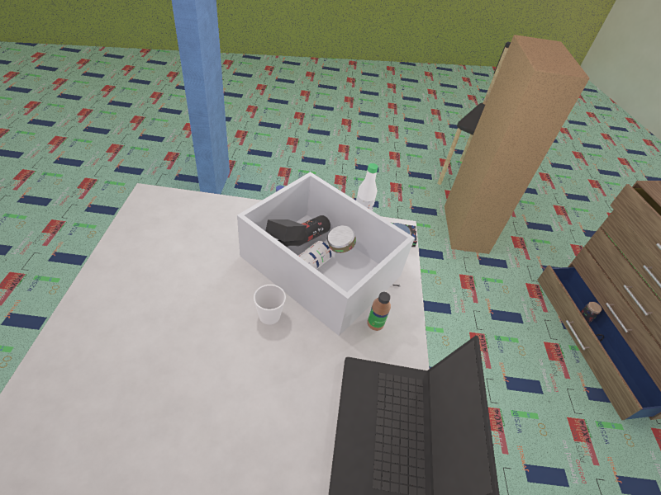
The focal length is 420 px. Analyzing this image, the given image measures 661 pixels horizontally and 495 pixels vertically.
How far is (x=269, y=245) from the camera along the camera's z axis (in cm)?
112.7

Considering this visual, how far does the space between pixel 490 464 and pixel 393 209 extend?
6.569ft

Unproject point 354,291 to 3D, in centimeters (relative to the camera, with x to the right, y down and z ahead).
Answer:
(5.8, 10.8, 102.4)

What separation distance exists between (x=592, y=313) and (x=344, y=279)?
1555 millimetres

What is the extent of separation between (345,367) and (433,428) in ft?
0.808

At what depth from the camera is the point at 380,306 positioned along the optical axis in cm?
108.6

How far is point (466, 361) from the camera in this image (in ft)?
3.064

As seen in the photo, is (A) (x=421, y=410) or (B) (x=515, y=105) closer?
(A) (x=421, y=410)

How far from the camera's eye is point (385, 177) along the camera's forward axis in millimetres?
2876

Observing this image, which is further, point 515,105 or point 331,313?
point 515,105

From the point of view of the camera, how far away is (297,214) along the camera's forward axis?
1.390 m

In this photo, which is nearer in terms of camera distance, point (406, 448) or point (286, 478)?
point (286, 478)

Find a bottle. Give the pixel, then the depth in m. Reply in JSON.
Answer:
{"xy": [379, 312], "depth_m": 1.092}

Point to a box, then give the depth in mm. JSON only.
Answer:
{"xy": [286, 229], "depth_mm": 1146}

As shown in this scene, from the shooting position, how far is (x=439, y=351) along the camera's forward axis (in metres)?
1.981

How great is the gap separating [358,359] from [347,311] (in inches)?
5.06

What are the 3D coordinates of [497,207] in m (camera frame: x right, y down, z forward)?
(0.883, -0.211, 2.212)

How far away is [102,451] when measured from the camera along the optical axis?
877 mm

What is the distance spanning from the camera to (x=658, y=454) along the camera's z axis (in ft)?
5.772

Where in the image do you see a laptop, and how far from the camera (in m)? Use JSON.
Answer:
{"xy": [415, 429], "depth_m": 0.968}

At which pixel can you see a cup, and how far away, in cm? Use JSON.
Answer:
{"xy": [269, 301], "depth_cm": 115.2}
